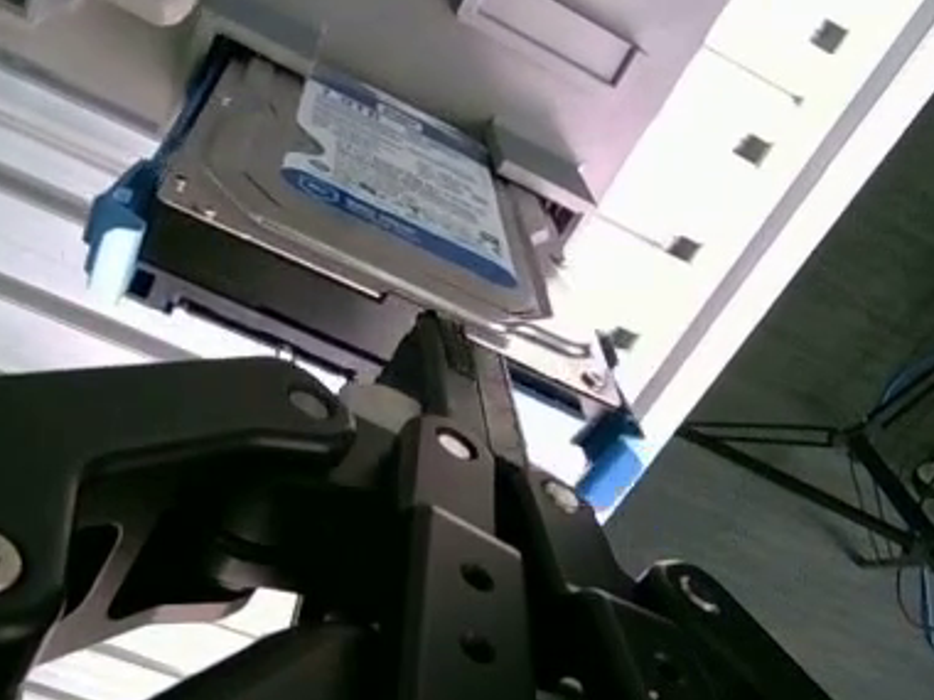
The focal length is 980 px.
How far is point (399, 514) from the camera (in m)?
0.102
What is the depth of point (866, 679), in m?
1.598
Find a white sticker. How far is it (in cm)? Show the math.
Location: (396, 170)
Edges: (300, 124), (500, 219)
Apparent span = sqrt((500 - 300)^2 + (219 - 124)^2) = 221 px
Actual span: about 5.6 cm
Depth = focal length * actual span / apparent span = 980 * 5.6 / 221 = 24.8 cm
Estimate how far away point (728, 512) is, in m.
1.428
